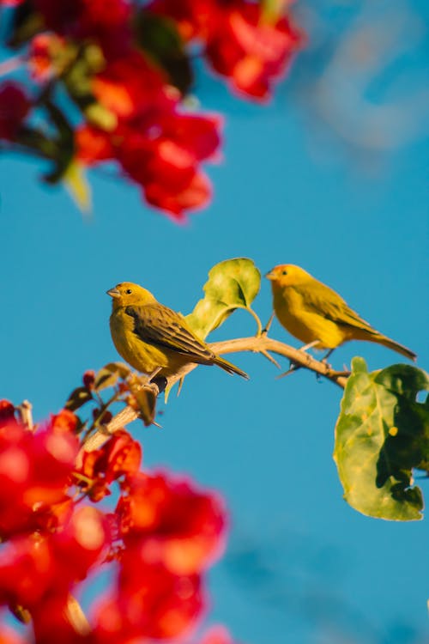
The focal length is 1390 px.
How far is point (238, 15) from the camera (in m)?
0.779
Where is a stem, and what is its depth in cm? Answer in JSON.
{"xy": [220, 348], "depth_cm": 113.2}
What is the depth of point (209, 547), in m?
0.795
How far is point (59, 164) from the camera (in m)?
0.769
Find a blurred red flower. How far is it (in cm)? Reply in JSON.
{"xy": [172, 523], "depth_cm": 81.4}
